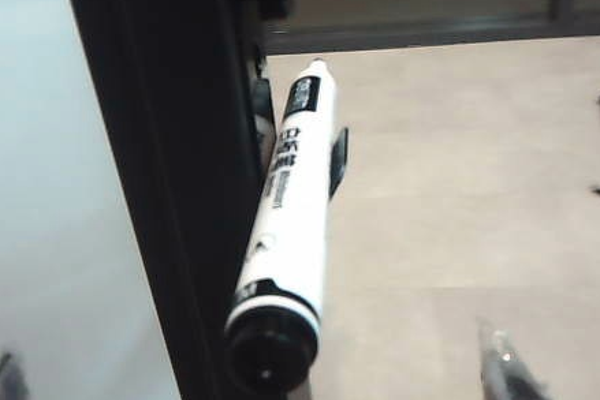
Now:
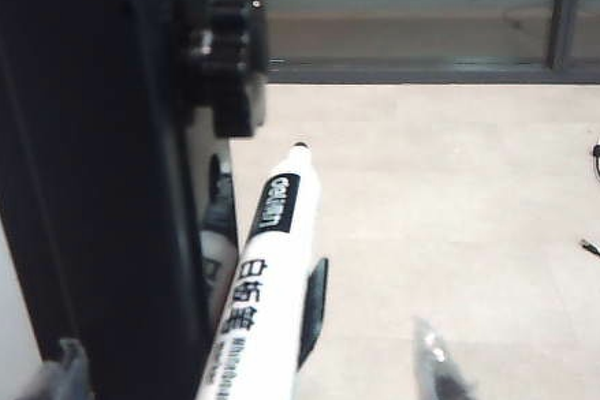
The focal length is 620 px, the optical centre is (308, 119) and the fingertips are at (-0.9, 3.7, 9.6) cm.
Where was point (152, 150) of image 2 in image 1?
[217, 25]
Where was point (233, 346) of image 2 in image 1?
[281, 175]
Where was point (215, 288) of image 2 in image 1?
[262, 148]
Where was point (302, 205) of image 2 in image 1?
[323, 96]
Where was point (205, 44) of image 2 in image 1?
out of view
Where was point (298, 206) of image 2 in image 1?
[320, 96]
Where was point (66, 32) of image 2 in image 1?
out of view
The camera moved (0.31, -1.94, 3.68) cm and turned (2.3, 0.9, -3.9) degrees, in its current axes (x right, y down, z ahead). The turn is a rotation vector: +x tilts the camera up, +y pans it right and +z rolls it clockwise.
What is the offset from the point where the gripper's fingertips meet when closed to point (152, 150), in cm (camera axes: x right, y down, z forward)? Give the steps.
Same point in image 1: (217, 25)
Lens distortion: small
With the camera's turn undone = (217, 25) rotated by (-2.3, -0.9, 3.9) degrees = (213, 44)
Shift in y = 44 - 150 = -106 px
Pixels from centre = 44 - 119 = -75 px
Depth = (focal length · move down - pixels from centre · move ahead) / shift = (620 · (-1.94) - (-75) · 3.68) / (-106) = (-1202.8 - (-276)) / (-106) = -926.8 / (-106) = 8.7 cm
Right of the camera = (x - centre x) · depth / focal length = (152 - 308) · 8.7 / 620 = -2.2 cm
Down from the camera = (y - centre y) · depth / focal length = (150 - 119) · 8.7 / 620 = 0.4 cm
From the fingertips = (right, down, depth) - fingertips = (-2.2, 0.4, 8.7) - (-0.9, 3.7, 9.6) = (-1.3, -3.3, -0.9) cm
Is that point where the fingertips would close? no
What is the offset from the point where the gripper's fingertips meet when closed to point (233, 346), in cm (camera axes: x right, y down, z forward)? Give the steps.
Same point in image 1: (281, 175)
Lens distortion: small
With the camera's turn undone = (281, 175) rotated by (-2.3, -0.9, 3.9) degrees = (266, 198)
Shift in y = 198 - 346 = -148 px
Pixels from centre = 198 - 119 = 79 px
Depth = (focal length · move down - pixels from centre · move ahead) / shift = (620 · (-1.94) - 79 · 3.68) / (-148) = (-1202.8 - 290.72) / (-148) = -1493.52 / (-148) = 10.1 cm
Right of the camera = (x - centre x) · depth / focal length = (233 - 308) · 10.1 / 620 = -1.2 cm
Down from the camera = (y - centre y) · depth / focal length = (346 - 119) · 10.1 / 620 = 3.7 cm
From the fingertips = (right, down, depth) - fingertips = (-1.2, 3.7, 10.1) - (-0.9, 3.7, 9.6) = (-0.3, 0.0, 0.5) cm
Is that point where the fingertips would close? yes
